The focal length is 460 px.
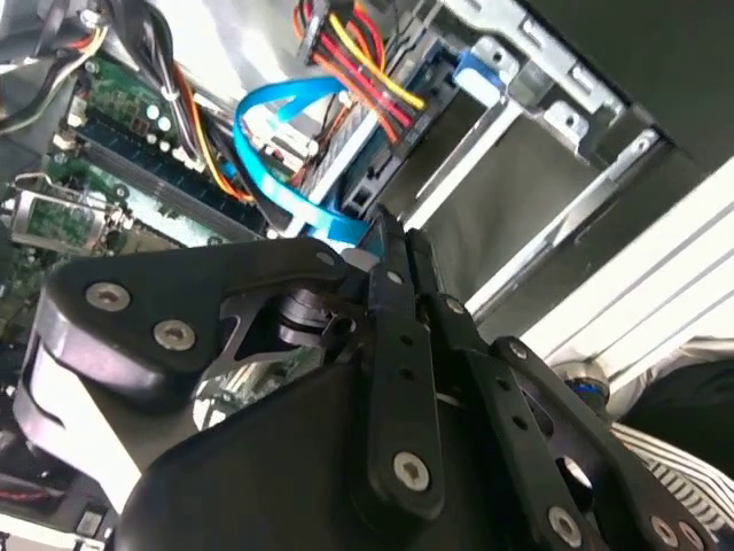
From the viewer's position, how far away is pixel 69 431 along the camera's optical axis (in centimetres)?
7.0

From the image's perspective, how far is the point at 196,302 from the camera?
79 mm

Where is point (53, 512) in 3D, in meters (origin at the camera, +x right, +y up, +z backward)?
(-0.206, -0.158, -0.297)

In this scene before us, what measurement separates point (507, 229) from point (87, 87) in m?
0.273

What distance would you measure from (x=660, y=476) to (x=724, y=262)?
0.456m

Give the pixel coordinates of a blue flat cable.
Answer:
(268, 185)

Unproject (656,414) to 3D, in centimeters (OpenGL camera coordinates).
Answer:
(47.0, -22.8, -72.5)

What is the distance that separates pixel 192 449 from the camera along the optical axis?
0.060m

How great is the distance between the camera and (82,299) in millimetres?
68

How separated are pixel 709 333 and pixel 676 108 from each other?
0.689 meters

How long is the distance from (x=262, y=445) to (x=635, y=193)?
0.156 m

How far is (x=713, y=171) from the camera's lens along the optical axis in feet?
0.505

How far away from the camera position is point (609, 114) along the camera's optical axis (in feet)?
0.501

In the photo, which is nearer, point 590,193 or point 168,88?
point 590,193

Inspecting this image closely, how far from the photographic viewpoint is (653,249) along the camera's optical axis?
0.376 meters

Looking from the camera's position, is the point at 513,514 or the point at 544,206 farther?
the point at 544,206

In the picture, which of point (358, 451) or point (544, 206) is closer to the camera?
point (358, 451)

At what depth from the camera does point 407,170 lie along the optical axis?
0.586 feet
